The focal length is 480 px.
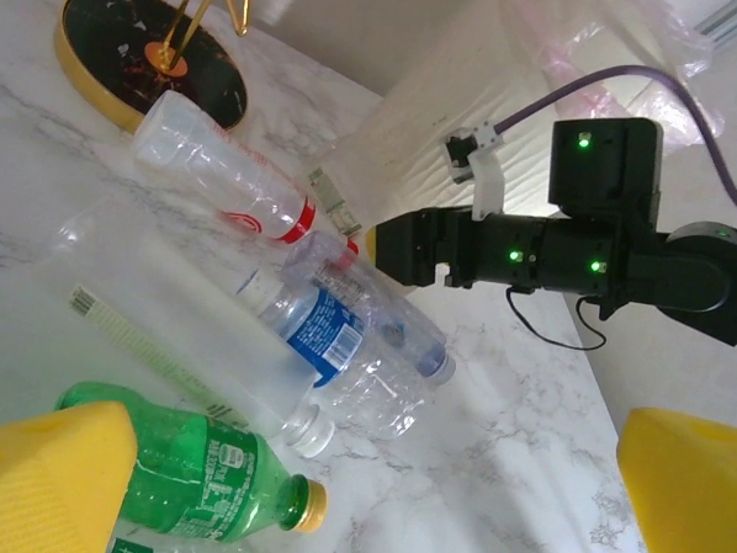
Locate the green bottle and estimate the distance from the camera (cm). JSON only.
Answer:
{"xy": [201, 473], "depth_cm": 23.9}

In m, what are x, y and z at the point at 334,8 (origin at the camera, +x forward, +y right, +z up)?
(0.583, -0.041, 0.325)

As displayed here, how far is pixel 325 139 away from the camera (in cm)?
54.7

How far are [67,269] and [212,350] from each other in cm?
9.3

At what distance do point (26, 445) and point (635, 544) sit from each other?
724 mm

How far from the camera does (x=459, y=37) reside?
44.5 cm

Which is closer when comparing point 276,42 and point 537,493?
point 537,493

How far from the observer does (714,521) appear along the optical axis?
0.234 ft

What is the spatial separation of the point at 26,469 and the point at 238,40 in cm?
54.5

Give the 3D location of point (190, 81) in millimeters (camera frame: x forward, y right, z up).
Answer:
(415, -153, 168)

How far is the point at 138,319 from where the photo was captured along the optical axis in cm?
27.3

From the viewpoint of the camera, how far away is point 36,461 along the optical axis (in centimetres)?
6.9

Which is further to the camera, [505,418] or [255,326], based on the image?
[505,418]

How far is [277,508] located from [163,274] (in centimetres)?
15.4

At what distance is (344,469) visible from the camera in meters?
0.366

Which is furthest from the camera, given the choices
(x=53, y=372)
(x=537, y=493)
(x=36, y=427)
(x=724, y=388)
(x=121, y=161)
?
(x=724, y=388)

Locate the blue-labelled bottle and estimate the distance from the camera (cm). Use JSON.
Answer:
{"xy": [349, 344], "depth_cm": 34.4}

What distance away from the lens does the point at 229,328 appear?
0.303 metres

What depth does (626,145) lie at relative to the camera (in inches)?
11.97
